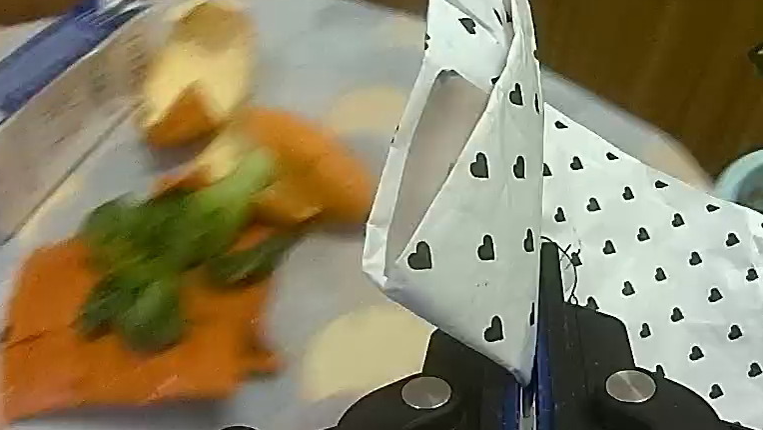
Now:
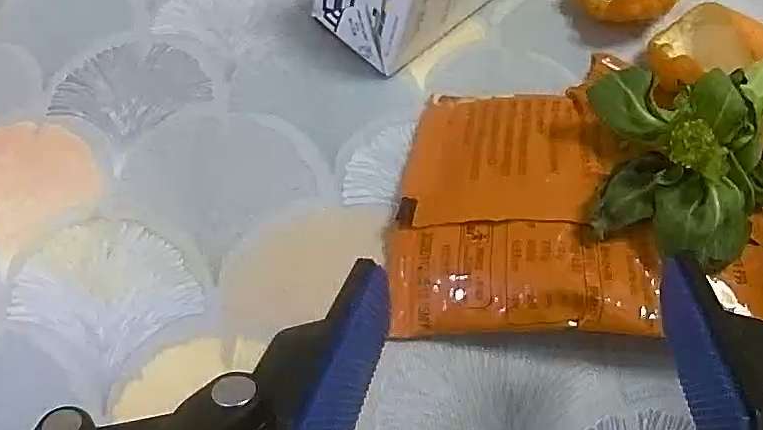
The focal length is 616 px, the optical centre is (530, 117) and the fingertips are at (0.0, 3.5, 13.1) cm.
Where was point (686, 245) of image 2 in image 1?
[136, 336]
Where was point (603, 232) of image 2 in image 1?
[81, 337]
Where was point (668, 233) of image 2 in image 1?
[122, 330]
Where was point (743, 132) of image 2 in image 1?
[177, 235]
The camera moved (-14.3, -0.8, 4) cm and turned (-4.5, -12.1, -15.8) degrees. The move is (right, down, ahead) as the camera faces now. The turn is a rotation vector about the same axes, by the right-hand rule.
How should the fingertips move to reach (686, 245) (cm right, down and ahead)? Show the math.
Same point in image 1: (136, 336)
Lens distortion: too large to triangulate
Estimated depth ~ 15.0 cm
Right of the camera ~ 4.0 cm
Down from the camera ~ 3.2 cm
From the fingertips = (right, down, depth) - fingertips = (4.0, 3.2, 15.0) - (0.0, 3.5, 13.1) = (4.0, -0.3, 1.9) cm
Between the fingers? no
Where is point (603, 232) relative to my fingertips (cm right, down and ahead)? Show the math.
Same point in image 1: (81, 337)
Lens distortion: too large to triangulate
Estimated depth ~ 15.2 cm
Right of the camera = (x - centre x) * depth / focal length = (603 - 530) * 15.2 / 616 = 1.8 cm
Down from the camera = (y - centre y) * depth / focal length = (232 - 117) * 15.2 / 616 = 2.8 cm
From the fingertips = (right, down, depth) - fingertips = (1.8, 2.8, 15.2) - (0.0, 3.5, 13.1) = (1.8, -0.7, 2.1) cm
Between the fingers? no
